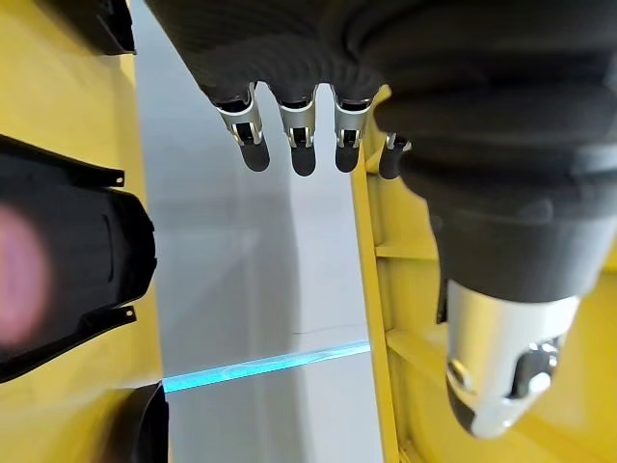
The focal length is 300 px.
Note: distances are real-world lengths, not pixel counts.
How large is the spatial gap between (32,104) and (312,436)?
2.556 ft

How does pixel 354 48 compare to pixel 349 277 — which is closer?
pixel 354 48

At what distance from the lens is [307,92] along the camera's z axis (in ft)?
0.41

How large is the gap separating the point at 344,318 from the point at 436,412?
350mm

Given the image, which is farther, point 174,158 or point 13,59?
point 174,158

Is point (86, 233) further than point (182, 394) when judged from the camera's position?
No

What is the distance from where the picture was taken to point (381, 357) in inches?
19.43

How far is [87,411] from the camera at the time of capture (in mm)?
275

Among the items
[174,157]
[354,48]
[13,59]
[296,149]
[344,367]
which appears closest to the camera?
[354,48]

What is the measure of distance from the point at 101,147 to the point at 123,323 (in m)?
0.23

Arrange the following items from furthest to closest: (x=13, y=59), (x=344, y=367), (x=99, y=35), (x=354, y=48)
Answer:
(x=344, y=367) > (x=99, y=35) > (x=13, y=59) > (x=354, y=48)

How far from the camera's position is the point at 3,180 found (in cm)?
19.9

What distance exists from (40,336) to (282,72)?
10.27 inches

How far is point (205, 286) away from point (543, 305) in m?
0.70

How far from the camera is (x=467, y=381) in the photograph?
6.8cm

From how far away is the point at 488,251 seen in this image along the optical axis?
5.5cm

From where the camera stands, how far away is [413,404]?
475 millimetres

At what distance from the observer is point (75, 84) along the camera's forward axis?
323 mm

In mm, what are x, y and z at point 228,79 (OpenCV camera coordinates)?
(-26, -49, 89)

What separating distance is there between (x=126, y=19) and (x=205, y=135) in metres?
0.30

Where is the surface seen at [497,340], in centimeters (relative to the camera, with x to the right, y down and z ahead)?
(3.6, 1.8, 6.0)

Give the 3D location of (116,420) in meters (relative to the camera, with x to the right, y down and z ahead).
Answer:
(-0.208, 0.179, 0.316)

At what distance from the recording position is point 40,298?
227mm
